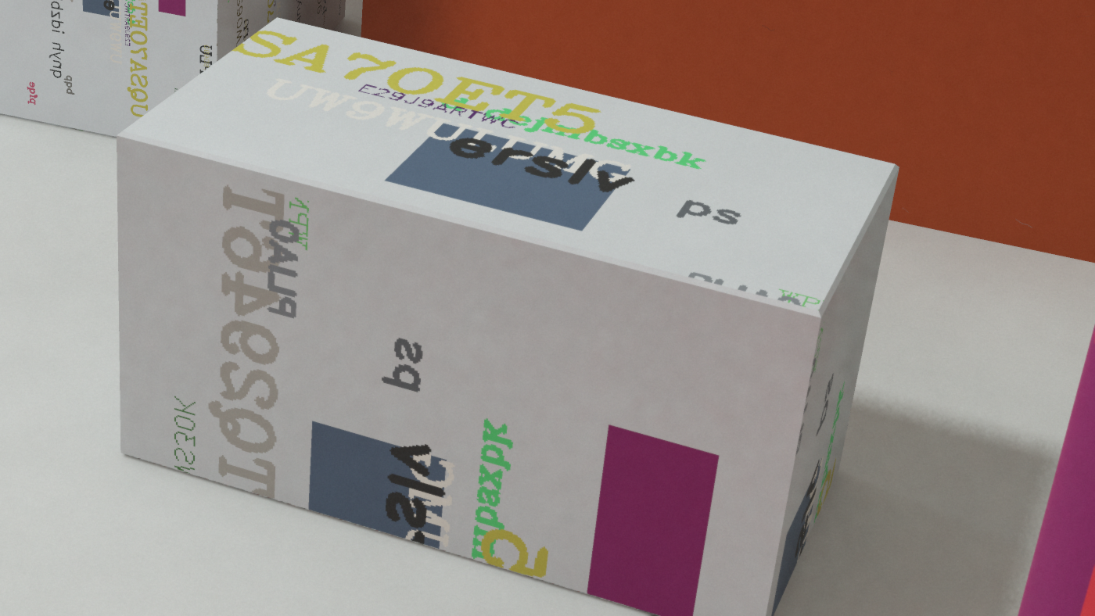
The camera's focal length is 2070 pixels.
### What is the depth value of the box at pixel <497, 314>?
0.372 m

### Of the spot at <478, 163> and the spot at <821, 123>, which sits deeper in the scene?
The spot at <821, 123>

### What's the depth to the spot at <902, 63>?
0.521 m

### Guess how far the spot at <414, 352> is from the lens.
0.382 m

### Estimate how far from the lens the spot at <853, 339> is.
0.404 m

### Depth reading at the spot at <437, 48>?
0.555 m

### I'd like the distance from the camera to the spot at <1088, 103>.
0.513 m

